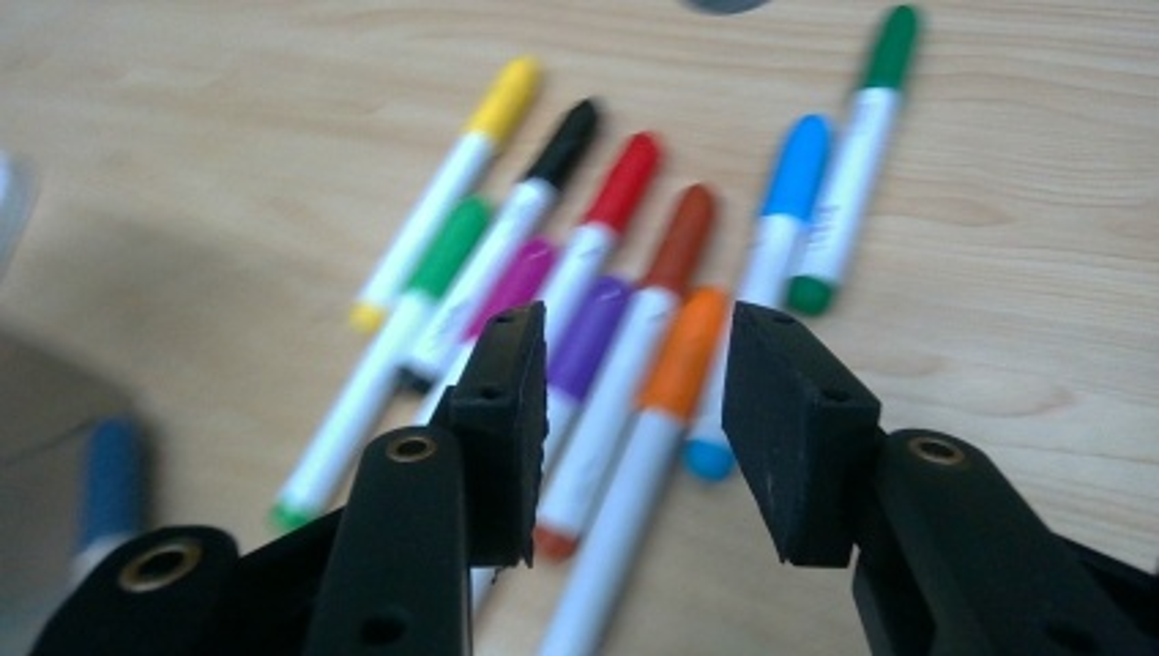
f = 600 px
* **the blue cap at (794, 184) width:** 0.6 inches
